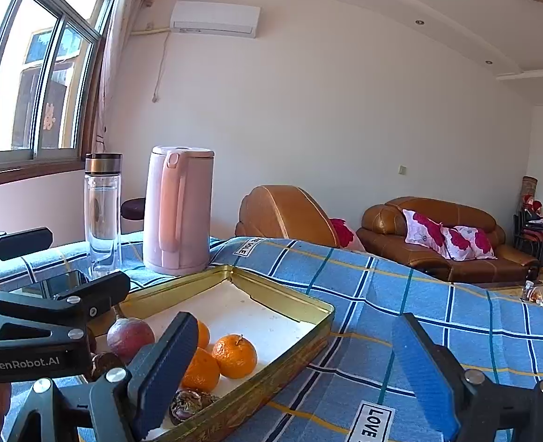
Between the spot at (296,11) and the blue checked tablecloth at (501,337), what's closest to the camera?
blue checked tablecloth at (501,337)
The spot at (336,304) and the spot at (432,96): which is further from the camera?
spot at (432,96)
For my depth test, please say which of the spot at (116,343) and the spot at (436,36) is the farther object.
spot at (436,36)
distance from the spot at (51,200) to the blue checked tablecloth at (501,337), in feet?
6.7
